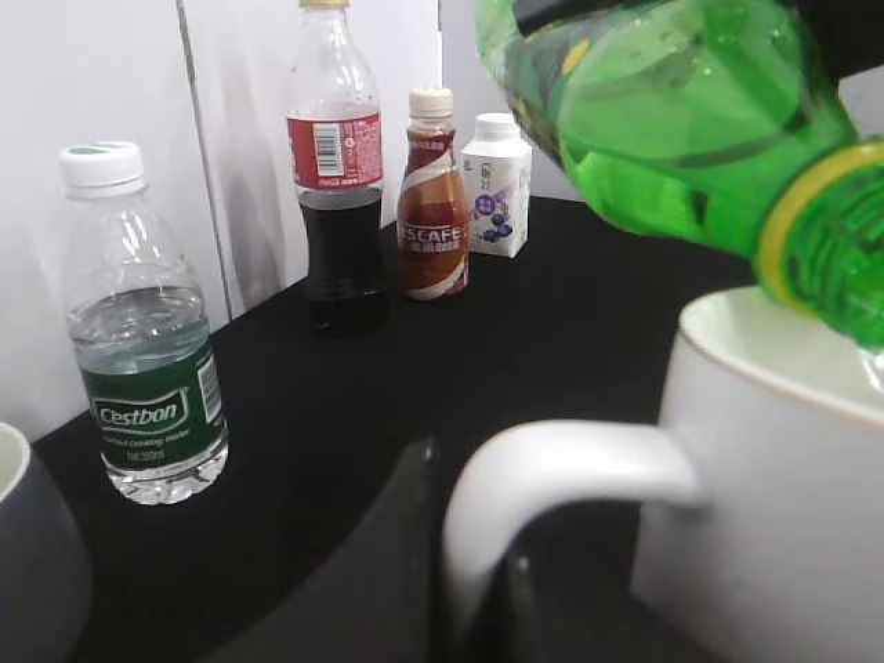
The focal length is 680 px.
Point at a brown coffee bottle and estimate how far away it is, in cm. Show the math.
Pixel: (433, 200)
Edges: (433, 89), (433, 299)
Size in pixels = 299 - 89 = 210 px
Physical size: about 16.1 cm
Distance from the camera = focal length * physical size / size in pixels = 680 * 16.1 / 210 = 52.1 cm
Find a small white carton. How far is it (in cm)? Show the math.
Pixel: (497, 166)
Edges: (495, 112), (495, 254)
Size in pixels = 254 - 112 = 142 px
Physical size: about 13.1 cm
Distance from the camera = focal length * physical size / size in pixels = 680 * 13.1 / 142 = 62.7 cm
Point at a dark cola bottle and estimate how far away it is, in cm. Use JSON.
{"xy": [336, 166], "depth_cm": 44.8}
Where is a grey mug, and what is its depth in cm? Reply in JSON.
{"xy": [35, 553], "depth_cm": 23.8}
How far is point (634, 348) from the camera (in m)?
0.48
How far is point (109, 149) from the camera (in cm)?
29.4
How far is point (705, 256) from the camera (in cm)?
63.7
